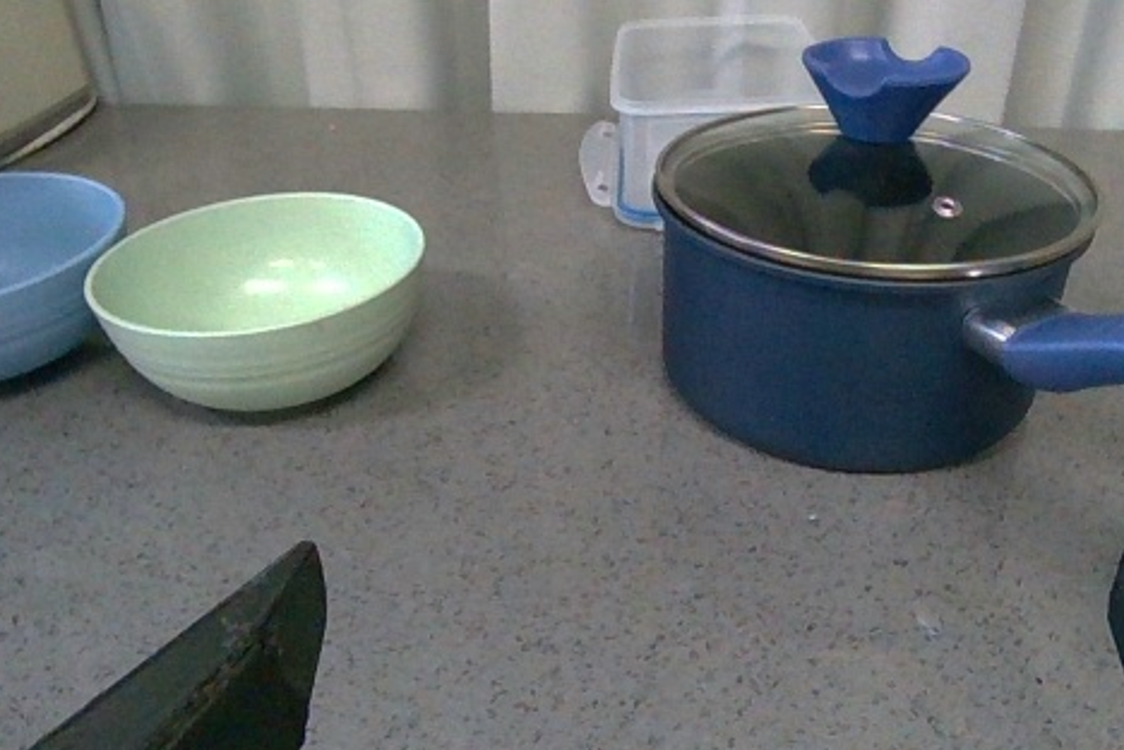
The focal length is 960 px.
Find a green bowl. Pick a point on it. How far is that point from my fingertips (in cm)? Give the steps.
Where the fingertips would meet: at (696, 570), depth ≈ 10.0 cm
Green bowl: at (265, 301), depth ≈ 44.9 cm
Ahead = object depth - fingertip depth = 44.9 - 10.0 = 34.9 cm
Right of the fingertips ≈ -17.5 cm
Down from the fingertips ≈ -4.8 cm
Distance = sqrt(ahead^2 + right^2 + down^2) = sqrt(34.9^2 + (-17.5)^2 + (-4.8)^2) = 39.3 cm
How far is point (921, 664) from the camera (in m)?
0.282
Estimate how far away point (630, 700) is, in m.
0.271
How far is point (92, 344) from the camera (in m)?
0.440
